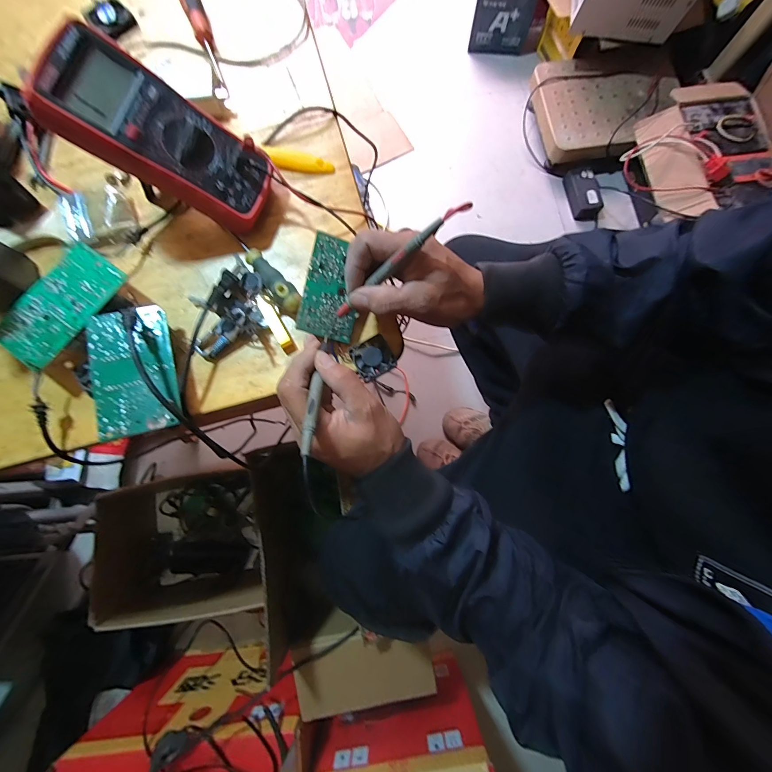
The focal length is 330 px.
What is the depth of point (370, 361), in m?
0.338
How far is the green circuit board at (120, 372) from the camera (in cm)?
31.7
